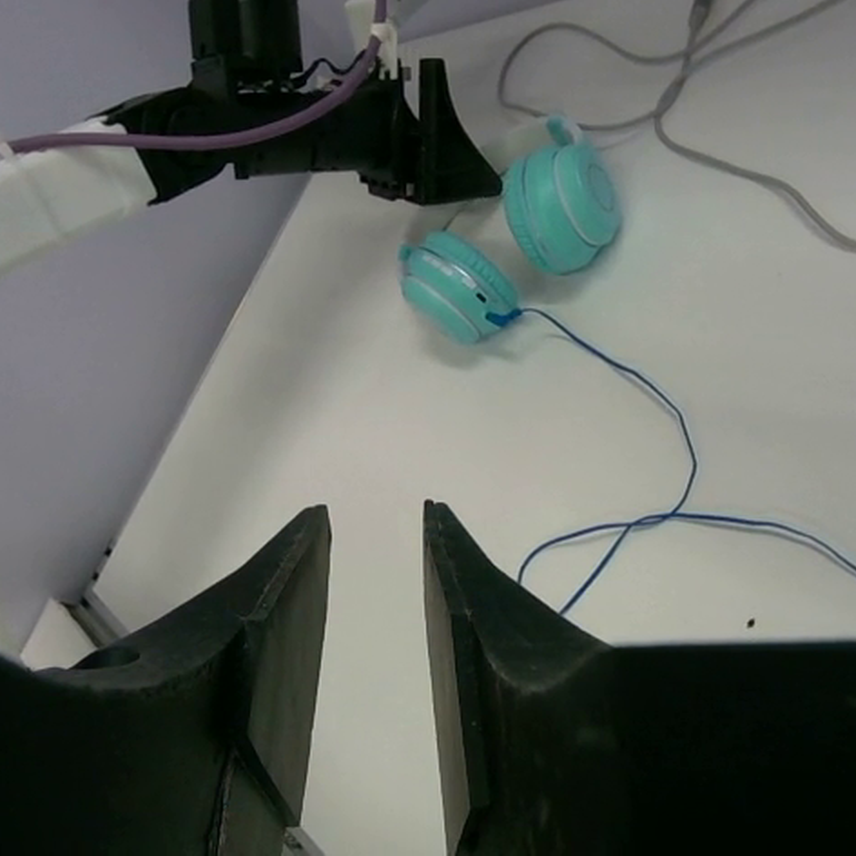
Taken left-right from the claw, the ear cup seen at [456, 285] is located 4.3 cm right.
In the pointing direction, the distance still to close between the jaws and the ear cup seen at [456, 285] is 29.8 cm.
